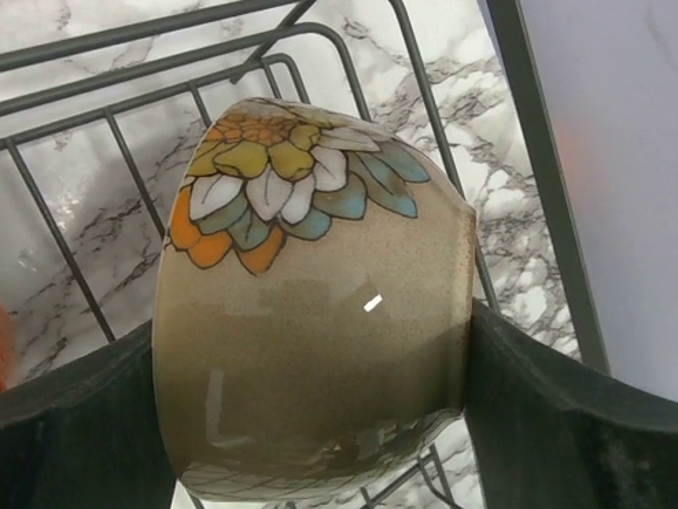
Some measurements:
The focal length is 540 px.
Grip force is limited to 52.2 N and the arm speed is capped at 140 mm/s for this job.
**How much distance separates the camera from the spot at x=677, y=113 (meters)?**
It's 0.265 meters away.

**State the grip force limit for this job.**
52.2 N

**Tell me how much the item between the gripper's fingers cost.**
Can't tell from the photo.

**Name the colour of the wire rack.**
The wire rack is dark grey.

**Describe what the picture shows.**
A glossy beige bowl with a colourful flower design sits between two dark gripper fingers, above a wire rack on a marble-patterned surface.

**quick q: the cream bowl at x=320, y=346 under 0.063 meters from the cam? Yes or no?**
no

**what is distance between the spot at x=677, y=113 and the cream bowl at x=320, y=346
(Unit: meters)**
~0.256 meters

